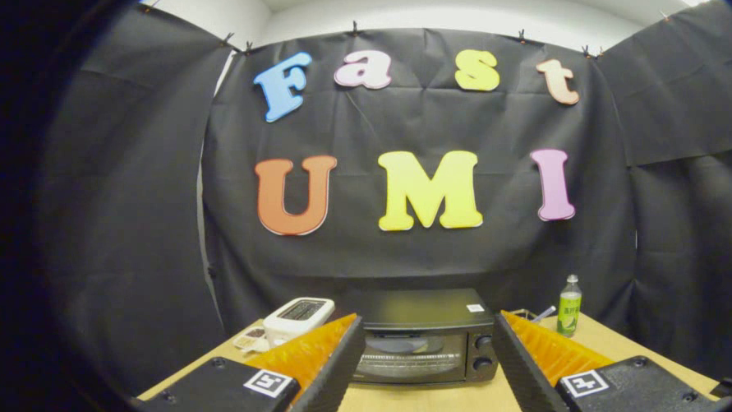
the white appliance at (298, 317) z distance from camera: 54.3 centimetres.
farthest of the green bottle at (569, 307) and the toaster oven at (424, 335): The green bottle.
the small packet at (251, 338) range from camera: 62.7 centimetres.
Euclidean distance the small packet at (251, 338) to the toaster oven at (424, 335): 52.6 centimetres.
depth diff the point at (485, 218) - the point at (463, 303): 31.4 centimetres.
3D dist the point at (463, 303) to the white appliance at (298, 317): 38.1 centimetres.
